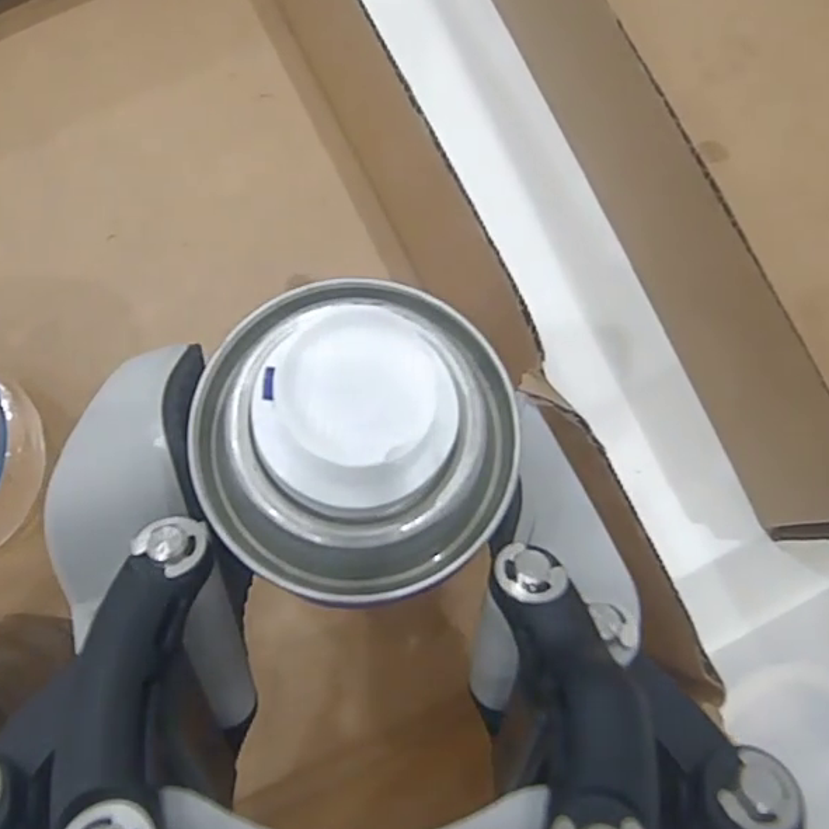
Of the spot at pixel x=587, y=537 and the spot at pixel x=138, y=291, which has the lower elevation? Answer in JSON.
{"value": "spot at pixel x=138, y=291"}
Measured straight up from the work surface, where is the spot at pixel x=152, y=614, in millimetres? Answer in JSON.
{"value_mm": 115}
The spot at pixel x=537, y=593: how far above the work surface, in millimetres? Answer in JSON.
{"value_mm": 107}
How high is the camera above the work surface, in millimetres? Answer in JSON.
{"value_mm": 203}
